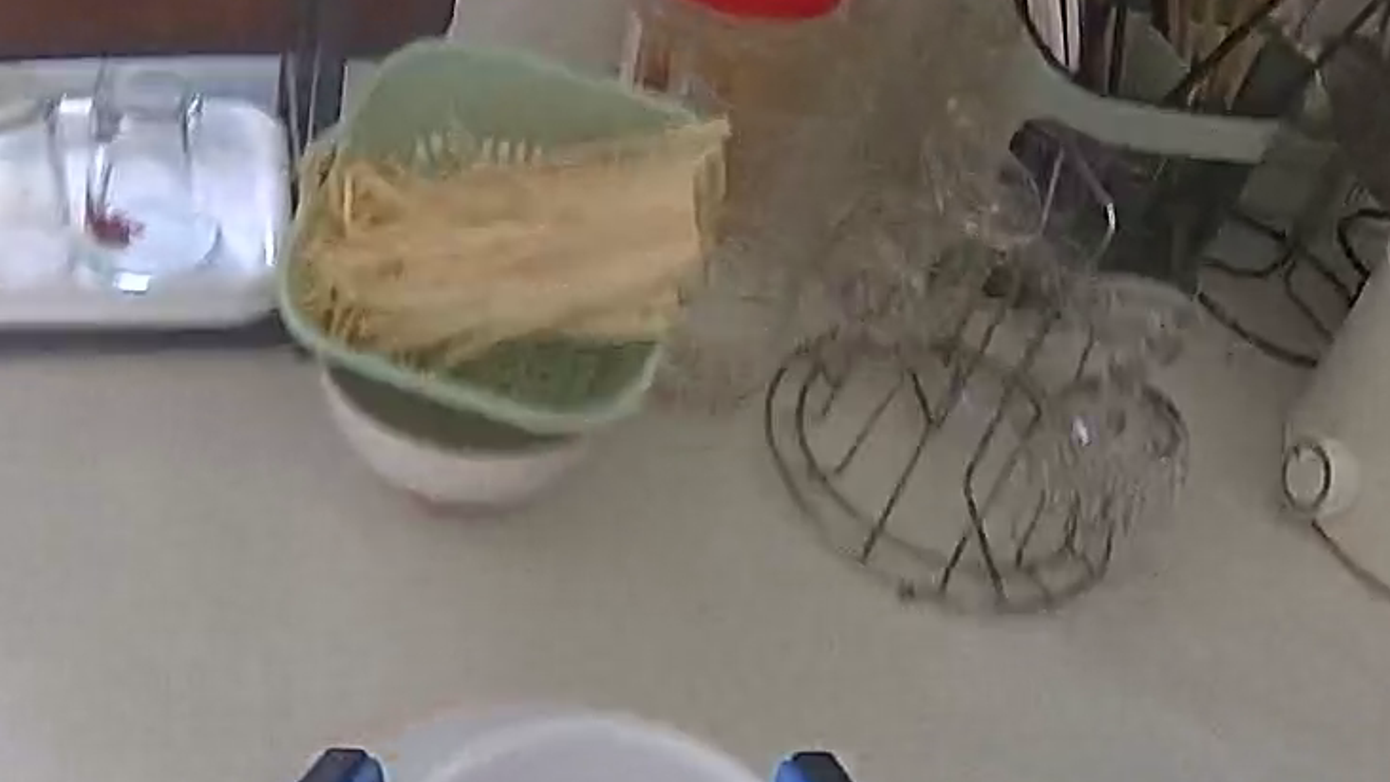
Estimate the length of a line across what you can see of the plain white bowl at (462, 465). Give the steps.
Real span: about 7.9 cm
Opposite edges: (337, 426), (551, 484)
Span in pixels = sqrt((551 - 337)^2 + (484 - 426)^2) = 222 px
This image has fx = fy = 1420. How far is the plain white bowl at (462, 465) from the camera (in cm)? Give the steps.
Distance = focal length * real span / span in pixels = 1420 * 7.9 / 222 = 50.5 cm
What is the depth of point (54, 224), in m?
0.591
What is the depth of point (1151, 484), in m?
0.524
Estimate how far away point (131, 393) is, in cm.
56.0
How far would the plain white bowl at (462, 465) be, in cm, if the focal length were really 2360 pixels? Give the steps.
Distance = focal length * real span / span in pixels = 2360 * 7.9 / 222 = 84.0 cm
